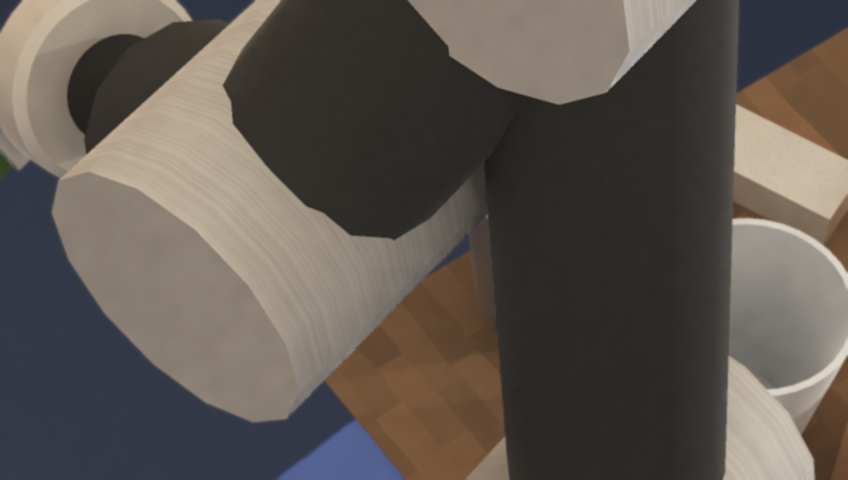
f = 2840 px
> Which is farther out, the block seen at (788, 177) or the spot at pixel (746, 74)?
the spot at pixel (746, 74)
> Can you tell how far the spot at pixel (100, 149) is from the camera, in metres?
0.91 m
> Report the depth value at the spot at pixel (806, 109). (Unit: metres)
1.34 m
